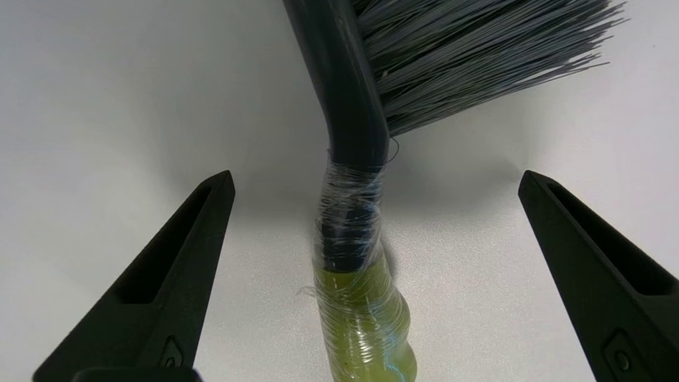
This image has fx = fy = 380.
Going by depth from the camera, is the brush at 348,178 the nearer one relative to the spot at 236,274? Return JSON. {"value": true}
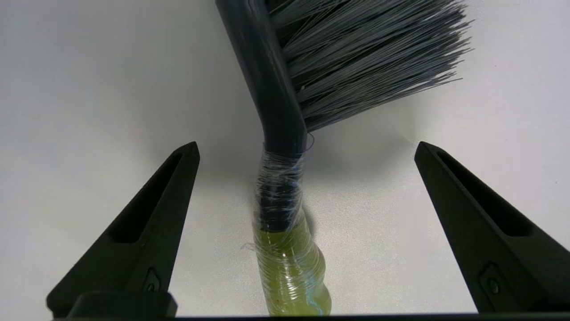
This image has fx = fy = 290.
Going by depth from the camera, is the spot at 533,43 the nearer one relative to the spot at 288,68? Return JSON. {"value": false}
